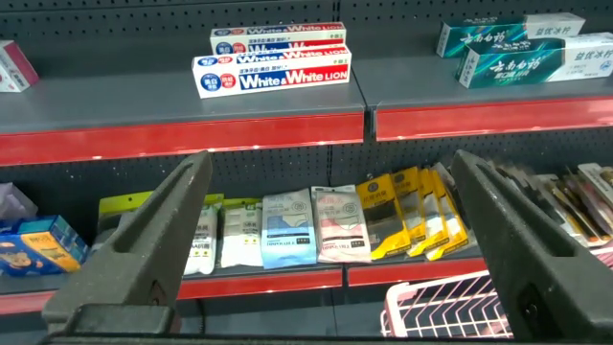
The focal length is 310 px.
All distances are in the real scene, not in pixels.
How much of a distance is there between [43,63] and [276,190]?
54.3 centimetres

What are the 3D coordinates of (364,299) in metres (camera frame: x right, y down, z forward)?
(0.195, 0.415, 1.011)

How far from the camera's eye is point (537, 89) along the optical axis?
42.8 cm

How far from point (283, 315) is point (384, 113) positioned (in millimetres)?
829

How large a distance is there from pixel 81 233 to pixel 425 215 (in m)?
0.894

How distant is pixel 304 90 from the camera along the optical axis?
428 mm

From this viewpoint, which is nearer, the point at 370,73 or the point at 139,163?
the point at 370,73

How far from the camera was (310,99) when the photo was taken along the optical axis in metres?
0.409

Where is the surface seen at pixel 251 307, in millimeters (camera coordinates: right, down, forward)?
(-168, 437, 1006)

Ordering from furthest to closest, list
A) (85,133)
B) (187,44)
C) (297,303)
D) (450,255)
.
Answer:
(297,303), (450,255), (187,44), (85,133)

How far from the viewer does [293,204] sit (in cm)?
77.2

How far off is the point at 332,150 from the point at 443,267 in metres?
0.379

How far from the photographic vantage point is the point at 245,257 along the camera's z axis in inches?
27.62

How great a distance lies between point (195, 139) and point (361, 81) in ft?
0.772

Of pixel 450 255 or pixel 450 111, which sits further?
pixel 450 255

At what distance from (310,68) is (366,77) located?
8.7 centimetres

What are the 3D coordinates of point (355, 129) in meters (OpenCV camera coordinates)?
(0.065, -0.051, 0.395)

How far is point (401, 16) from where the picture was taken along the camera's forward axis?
62.2 cm

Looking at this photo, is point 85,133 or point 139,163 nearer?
point 85,133

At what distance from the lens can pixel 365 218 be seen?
30.35 inches

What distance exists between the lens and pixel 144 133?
383 mm

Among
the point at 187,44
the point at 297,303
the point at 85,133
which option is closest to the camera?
the point at 85,133

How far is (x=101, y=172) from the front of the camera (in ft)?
2.594
